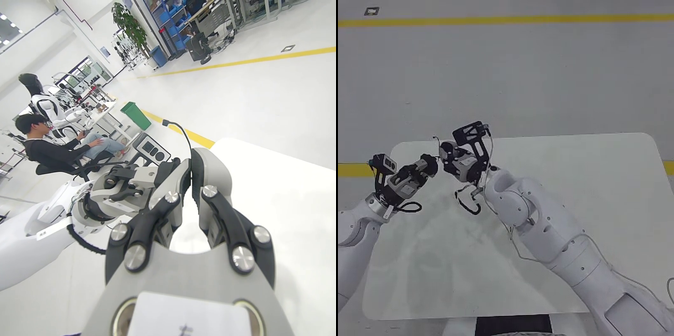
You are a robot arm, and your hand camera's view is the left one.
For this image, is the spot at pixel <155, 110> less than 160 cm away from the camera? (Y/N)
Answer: N
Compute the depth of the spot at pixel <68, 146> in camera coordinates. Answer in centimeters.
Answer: The spot at pixel <68, 146> appears at a camera distance of 215.6 cm.
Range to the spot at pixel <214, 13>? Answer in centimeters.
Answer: The spot at pixel <214, 13> sits 278.8 cm from the camera.
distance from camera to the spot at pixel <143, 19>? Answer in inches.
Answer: In camera coordinates, the spot at pixel <143, 19> has a depth of 156.6 in.
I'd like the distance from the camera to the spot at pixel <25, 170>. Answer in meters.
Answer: Looking through the camera, the spot at pixel <25, 170> is about 4.499 m away.
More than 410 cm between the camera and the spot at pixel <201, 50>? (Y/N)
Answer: N
